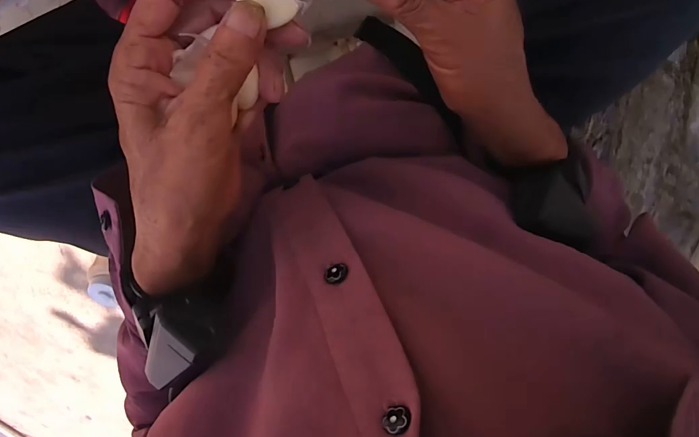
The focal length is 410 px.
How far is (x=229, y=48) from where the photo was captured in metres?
0.147

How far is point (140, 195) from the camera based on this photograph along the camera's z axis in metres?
0.168

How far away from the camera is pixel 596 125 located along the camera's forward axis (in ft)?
4.164

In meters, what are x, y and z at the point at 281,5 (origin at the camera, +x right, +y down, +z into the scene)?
(-0.027, -0.088, 0.153)

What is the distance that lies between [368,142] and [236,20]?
162mm

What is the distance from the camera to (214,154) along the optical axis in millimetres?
158

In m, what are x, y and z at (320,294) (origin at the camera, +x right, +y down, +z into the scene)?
(-0.013, 0.037, 0.201)

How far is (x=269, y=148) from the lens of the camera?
0.298 meters

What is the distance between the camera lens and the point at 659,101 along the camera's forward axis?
97.9cm

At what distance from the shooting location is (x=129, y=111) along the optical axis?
0.151 m

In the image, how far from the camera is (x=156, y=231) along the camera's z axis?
17.5 centimetres

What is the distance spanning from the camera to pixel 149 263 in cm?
19.1

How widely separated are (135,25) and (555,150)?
230 millimetres

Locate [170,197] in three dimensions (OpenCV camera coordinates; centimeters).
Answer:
(-7.6, -0.7, 16.4)
